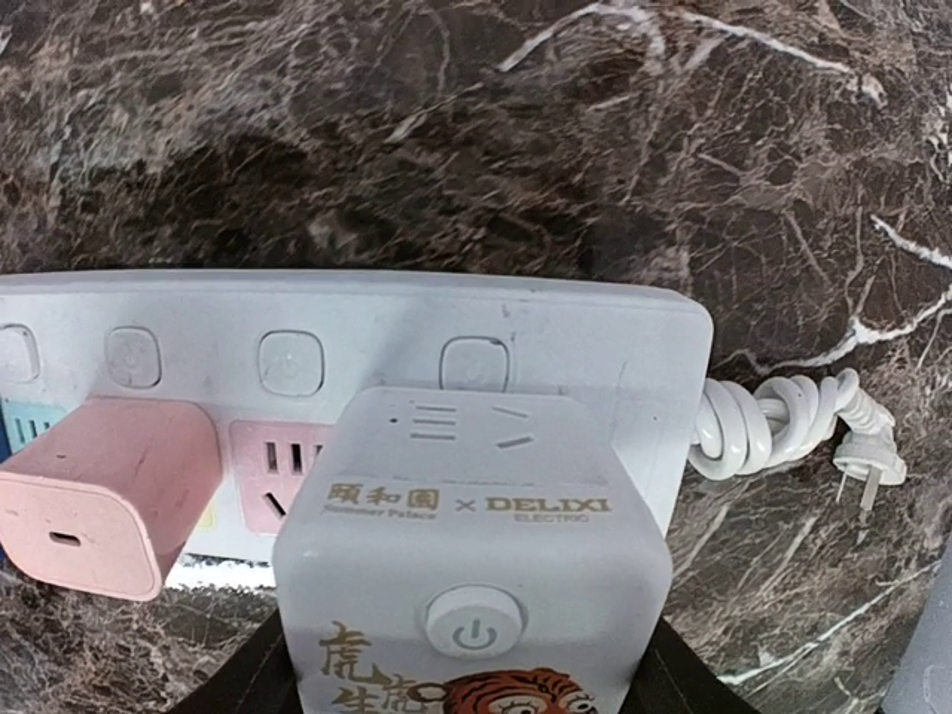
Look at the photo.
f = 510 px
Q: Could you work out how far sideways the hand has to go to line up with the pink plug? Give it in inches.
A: Roughly 2.7 inches to the left for the pink plug.
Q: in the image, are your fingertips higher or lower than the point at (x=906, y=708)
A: The fingertips are higher in the image.
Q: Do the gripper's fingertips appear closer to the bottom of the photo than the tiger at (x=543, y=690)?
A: No.
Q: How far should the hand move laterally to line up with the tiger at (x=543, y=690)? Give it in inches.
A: 0.5 inches to the right.
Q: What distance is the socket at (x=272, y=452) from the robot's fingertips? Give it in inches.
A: Looks like 2.5 inches.
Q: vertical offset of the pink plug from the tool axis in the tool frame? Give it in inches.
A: Looks like 1.2 inches up.
